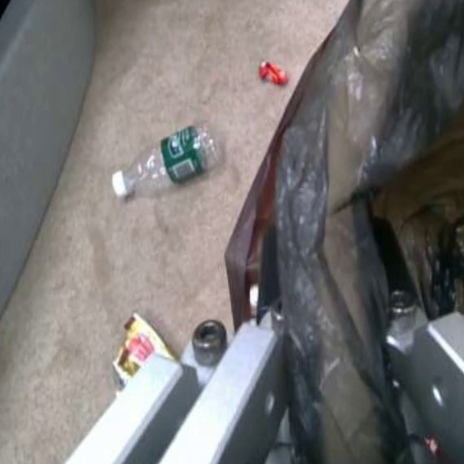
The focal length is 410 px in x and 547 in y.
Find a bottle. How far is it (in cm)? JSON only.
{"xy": [187, 152], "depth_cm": 68.6}
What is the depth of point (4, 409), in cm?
57.7
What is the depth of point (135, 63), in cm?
90.5
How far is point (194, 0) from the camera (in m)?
0.995
